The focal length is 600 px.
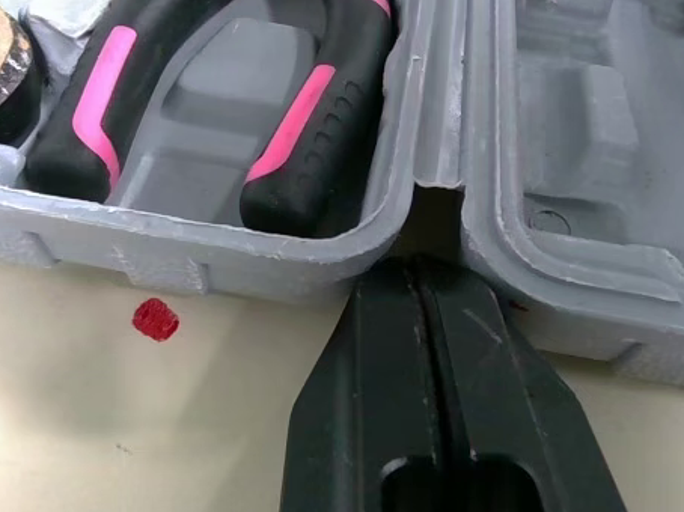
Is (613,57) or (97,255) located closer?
(97,255)

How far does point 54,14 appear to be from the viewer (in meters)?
0.109

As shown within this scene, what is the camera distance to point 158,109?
4.17 inches

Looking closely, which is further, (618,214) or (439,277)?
(618,214)

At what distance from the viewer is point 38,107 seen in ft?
0.346

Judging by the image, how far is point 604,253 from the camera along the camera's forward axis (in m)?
0.079

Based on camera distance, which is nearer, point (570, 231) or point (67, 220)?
point (67, 220)

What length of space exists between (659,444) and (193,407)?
2.74 inches

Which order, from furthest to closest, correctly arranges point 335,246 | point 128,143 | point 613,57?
1. point 613,57
2. point 128,143
3. point 335,246

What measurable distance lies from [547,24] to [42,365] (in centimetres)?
11.8

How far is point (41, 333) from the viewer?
0.300ft

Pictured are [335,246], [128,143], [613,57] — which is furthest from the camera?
[613,57]

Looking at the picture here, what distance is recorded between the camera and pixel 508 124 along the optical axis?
90mm

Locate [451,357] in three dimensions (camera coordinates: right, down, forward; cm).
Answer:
(1.2, 1.1, 6.8)

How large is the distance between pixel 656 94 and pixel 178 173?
98 mm

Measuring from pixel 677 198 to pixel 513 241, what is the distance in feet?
0.167

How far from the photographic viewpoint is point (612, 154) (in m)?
0.100

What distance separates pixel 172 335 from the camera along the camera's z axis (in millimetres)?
93

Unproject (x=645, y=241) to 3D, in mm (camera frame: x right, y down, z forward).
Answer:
(52, -2, 101)

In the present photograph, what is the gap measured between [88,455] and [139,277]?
0.083ft

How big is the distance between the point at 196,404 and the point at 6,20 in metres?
0.075

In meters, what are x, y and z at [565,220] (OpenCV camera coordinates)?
(0.038, -0.006, 0.100)

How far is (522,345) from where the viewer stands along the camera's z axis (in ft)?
0.241
